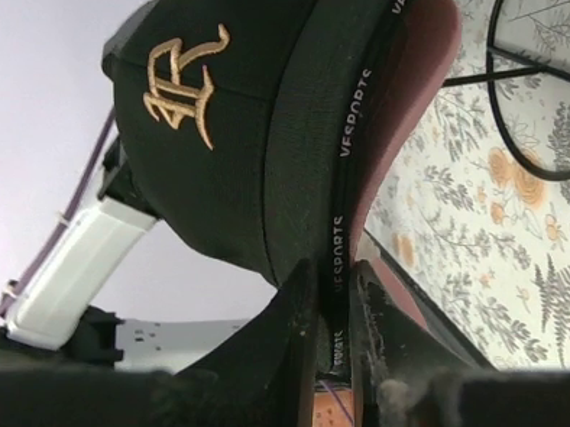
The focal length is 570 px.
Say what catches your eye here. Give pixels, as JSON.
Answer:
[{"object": "gold-embroidered black fabric cap", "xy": [233, 125]}]

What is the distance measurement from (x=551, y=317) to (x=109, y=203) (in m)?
0.356

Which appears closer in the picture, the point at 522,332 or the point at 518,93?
the point at 518,93

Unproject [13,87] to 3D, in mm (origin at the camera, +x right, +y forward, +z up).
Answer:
(-392, 850, 184)

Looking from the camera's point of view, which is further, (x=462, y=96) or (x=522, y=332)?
(x=462, y=96)

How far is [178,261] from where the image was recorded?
3.158 ft

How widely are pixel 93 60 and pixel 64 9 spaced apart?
7.8cm

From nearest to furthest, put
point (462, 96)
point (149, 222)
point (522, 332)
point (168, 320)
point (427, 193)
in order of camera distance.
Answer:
point (522, 332) < point (462, 96) < point (149, 222) < point (427, 193) < point (168, 320)

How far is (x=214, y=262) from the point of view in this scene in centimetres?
97.2

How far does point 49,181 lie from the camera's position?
89.9 centimetres

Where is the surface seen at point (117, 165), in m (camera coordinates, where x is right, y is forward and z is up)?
(-0.135, 0.475, 0.040)

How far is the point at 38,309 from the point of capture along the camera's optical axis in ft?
1.799

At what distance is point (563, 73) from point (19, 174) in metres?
0.803

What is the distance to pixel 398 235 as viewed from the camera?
69.3 centimetres

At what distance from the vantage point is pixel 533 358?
41.1 centimetres

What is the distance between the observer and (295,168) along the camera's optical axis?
137 mm

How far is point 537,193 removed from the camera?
0.372 m

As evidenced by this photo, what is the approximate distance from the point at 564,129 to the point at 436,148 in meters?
0.203
